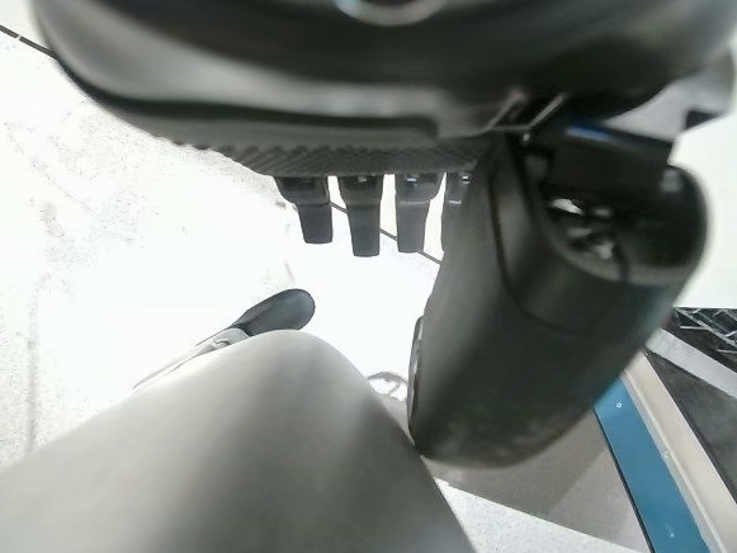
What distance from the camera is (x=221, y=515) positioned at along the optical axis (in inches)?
4.98

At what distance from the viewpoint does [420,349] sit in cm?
8.2

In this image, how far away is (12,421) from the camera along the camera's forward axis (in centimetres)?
65.2

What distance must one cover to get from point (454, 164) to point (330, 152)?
2.5cm

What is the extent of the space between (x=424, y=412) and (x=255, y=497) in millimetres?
84

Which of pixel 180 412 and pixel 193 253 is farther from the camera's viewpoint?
pixel 193 253

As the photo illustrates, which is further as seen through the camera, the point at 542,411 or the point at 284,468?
the point at 284,468

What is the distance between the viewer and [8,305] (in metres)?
0.612

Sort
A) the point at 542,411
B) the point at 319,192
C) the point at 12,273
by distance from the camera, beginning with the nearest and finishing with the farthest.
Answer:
the point at 542,411
the point at 319,192
the point at 12,273

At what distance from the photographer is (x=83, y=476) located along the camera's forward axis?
4.02 inches

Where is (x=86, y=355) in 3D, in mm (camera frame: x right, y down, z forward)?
(-435, 124, 639)

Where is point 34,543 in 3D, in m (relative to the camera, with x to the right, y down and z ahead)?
(-0.068, 0.055, 0.083)

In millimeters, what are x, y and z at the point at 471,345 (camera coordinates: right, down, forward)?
(17, 11, 61)

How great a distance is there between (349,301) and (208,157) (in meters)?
0.311

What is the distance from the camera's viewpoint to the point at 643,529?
1.126 ft

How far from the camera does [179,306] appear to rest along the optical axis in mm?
640

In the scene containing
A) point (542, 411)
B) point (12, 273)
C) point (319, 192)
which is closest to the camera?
point (542, 411)

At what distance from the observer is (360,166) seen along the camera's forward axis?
83 mm

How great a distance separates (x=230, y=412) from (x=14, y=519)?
72 millimetres

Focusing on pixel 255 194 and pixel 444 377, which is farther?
pixel 255 194

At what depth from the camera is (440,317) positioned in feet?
0.221

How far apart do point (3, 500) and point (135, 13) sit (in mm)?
113

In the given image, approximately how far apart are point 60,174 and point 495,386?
2.412ft
